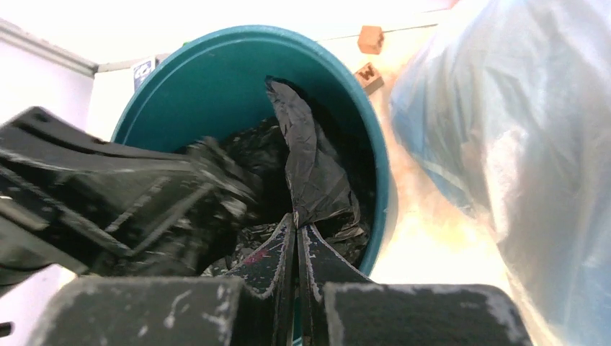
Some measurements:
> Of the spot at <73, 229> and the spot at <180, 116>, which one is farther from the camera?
My answer is the spot at <180, 116>.
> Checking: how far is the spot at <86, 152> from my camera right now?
Close to 18.9 centimeters.
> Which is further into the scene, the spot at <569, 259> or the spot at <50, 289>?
The spot at <50, 289>, I'd say.
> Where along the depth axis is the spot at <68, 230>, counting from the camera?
It's 18.3 centimeters away.
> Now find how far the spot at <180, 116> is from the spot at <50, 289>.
Around 71.4 centimeters.
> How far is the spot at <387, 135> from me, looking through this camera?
Around 45.5 centimeters.
